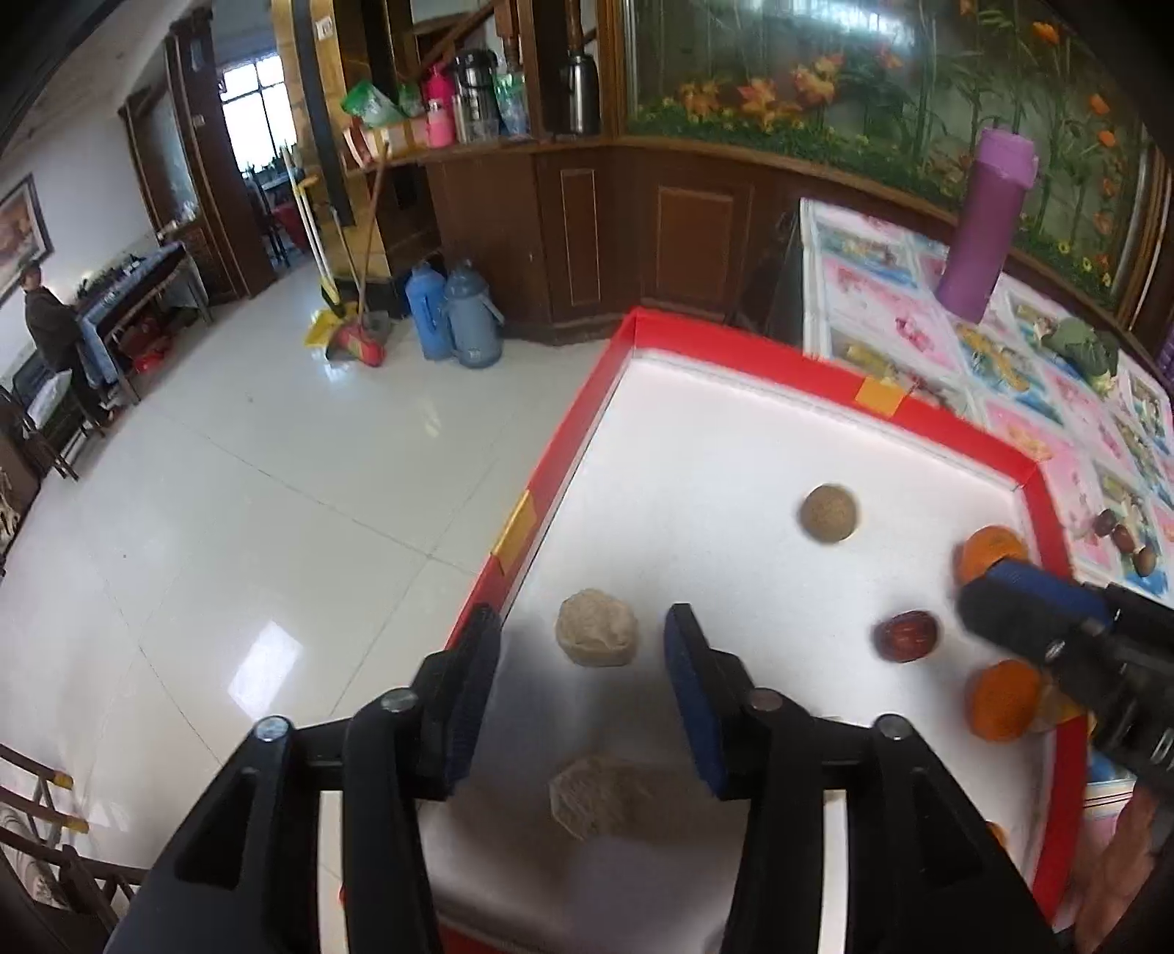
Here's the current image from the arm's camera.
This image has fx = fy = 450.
Scanning the photo from the right edge inward, does the pale walnut show up later than the round brown longan?
(A) no (B) yes

B

Should a planner that only sees the left half of the picture be able to grasp the round brown longan?
(A) yes (B) no

B

Panning a tight window horizontally from the dark red date toward the pale walnut: is that a pan to the left or right?
(A) left (B) right

A

